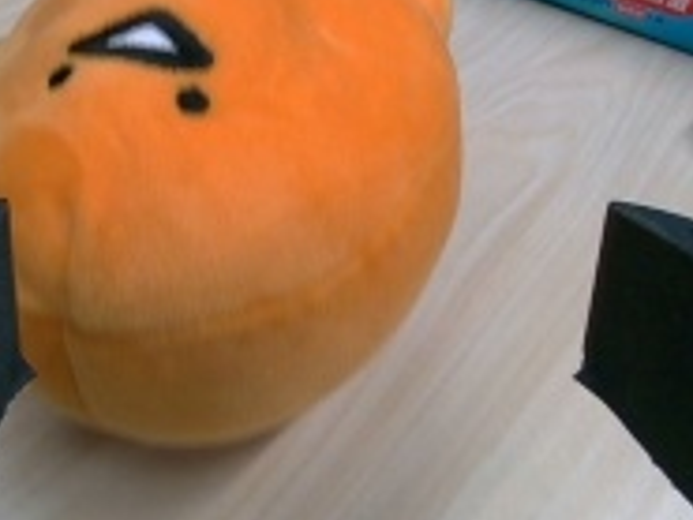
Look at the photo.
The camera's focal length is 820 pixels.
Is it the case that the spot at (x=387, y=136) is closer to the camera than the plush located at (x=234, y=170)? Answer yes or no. No
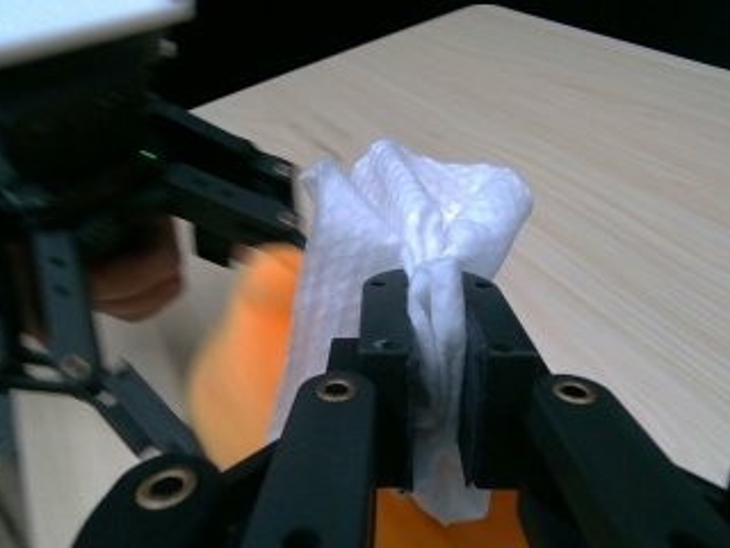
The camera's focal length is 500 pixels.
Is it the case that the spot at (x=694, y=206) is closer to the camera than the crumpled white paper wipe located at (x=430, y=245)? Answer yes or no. No
